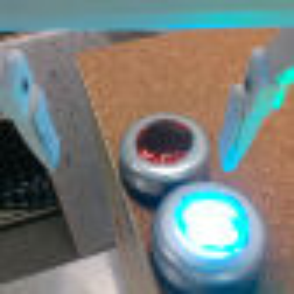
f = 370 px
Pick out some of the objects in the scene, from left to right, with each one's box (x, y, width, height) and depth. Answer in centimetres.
1. silver round push button: [119, 112, 91, 84]; 25.9 cm
2. silver round push button: [150, 182, 116, 112]; 20.6 cm

